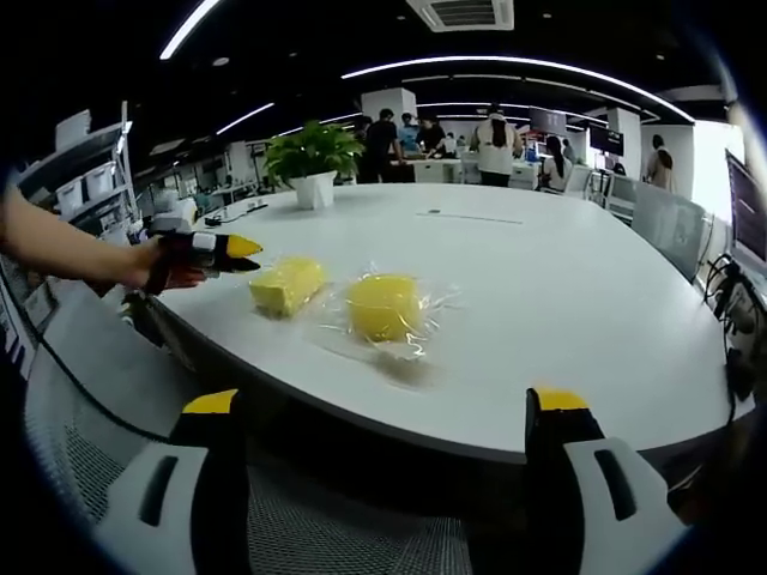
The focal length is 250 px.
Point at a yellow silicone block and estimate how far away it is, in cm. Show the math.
Pixel: (385, 306)
Endpoints: (350, 312), (419, 304)
Size in pixels = √((419 − 350)² + (312 − 304)²) = 69 px
True size ≈ 7.3 cm
Depth = focal length × true size / size in pixels = 250 × 7.3 / 69 = 26.4 cm
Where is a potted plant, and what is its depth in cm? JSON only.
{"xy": [307, 158], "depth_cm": 74.7}
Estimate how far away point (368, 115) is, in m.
5.00
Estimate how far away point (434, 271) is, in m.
0.38
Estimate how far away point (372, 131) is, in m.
2.90
